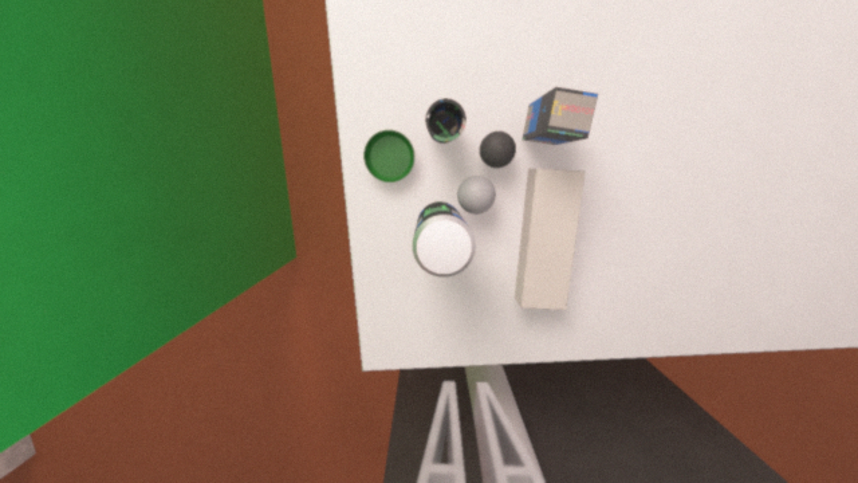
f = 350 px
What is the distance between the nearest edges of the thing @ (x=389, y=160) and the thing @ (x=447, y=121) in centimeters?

2.2

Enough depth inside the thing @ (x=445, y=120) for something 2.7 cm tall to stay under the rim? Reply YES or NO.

YES.

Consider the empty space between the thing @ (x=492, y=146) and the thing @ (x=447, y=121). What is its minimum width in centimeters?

2.6

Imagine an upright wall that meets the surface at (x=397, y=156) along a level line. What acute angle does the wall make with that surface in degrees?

90

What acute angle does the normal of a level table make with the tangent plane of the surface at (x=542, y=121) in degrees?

1

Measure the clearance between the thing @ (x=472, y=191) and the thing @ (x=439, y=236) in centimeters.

0.6

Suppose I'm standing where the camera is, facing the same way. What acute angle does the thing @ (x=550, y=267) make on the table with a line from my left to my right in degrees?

87

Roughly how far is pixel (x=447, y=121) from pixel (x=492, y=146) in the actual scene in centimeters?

6.2

